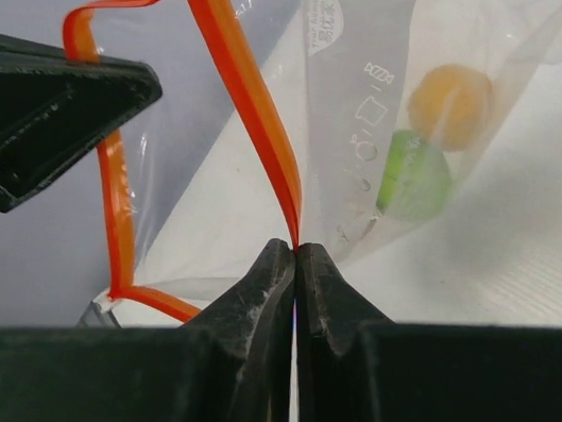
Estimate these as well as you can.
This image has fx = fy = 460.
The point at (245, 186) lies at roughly 608 mm from the camera.
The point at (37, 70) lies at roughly 188 mm from the camera.
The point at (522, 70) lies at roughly 413 mm from the camera.
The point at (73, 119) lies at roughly 203 mm from the camera.
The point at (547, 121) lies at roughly 384 mm from the camera.
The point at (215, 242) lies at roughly 608 mm from the camera.
